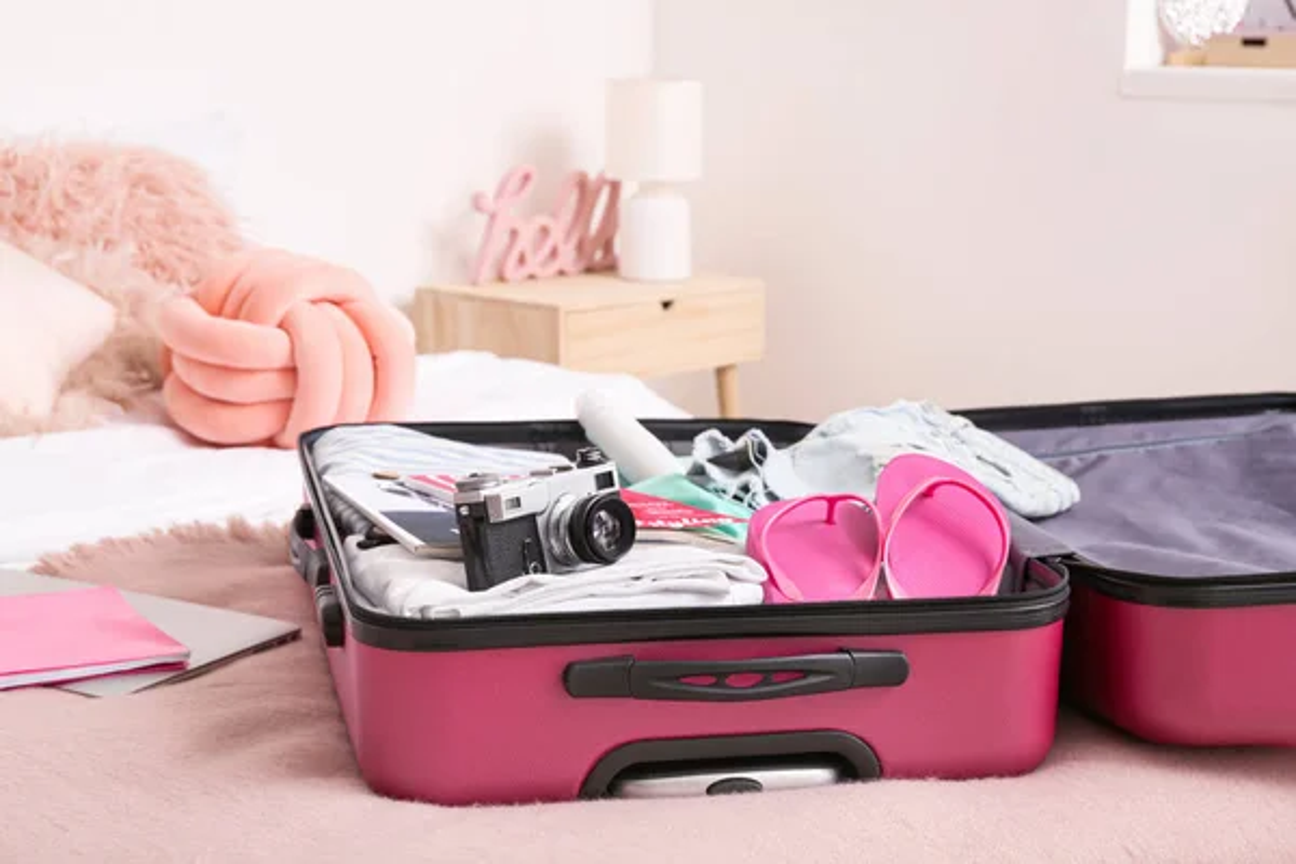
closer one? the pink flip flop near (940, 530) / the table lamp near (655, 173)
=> The pink flip flop
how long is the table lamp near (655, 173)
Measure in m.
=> 0.31 m
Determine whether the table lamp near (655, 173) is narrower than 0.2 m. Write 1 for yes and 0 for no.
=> 1
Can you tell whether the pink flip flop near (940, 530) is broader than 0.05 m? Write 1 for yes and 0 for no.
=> 1
